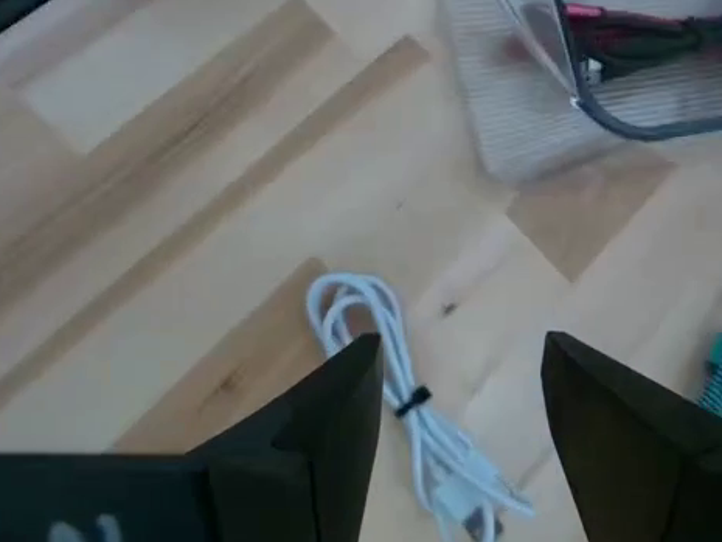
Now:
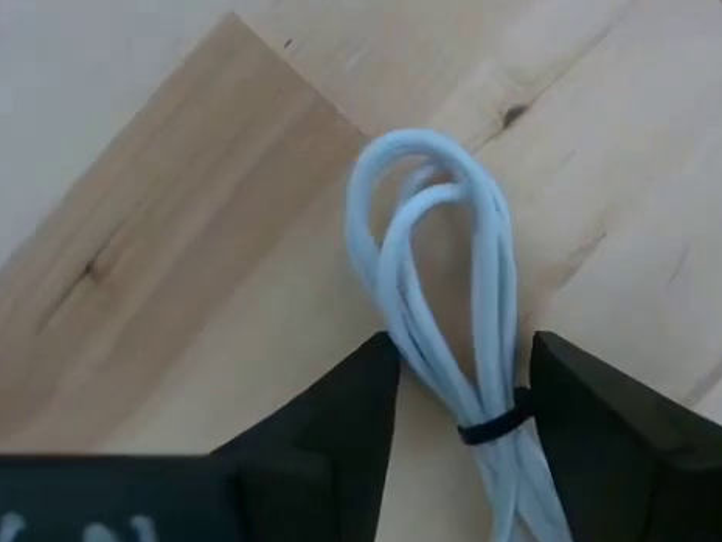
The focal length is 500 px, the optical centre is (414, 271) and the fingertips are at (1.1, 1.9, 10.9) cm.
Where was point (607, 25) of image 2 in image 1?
[494, 267]
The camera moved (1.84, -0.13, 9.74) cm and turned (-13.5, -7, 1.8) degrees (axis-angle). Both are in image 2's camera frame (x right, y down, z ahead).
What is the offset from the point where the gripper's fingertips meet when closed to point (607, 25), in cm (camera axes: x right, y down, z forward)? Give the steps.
In image 1: (494, 267)
Lens distortion: small
Corrected for the turn = (494, 267) rotated by (13.5, 7, -1.8) degrees = (560, 141)
Disparity in y = 141 − 25 = 116 px
Pixels from centre = 141 − 271 = -130 px
Depth = (focal length × move down − pixels from centre × move ahead) / disparity = (500 × (-0.13) − (-130) × 9.74) / 116 = (-65 − (-1266.2)) / 116 = 1201.2 / 116 = 10.4 cm
Right of the camera = (x − centre x) × depth / focal length = (607 − 414) × 10.4 / 500 = 4.0 cm
Down from the camera = (y − centre y) × depth / focal length = (25 − 271) × 10.4 / 500 = -5.1 cm
From the fingertips = (right, down, depth) − fingertips = (4.0, -5.1, 10.4) − (1.1, 1.9, 10.9) = (2.9, -7.0, -0.5) cm
If I closed now, would that point be between the fingertips? no
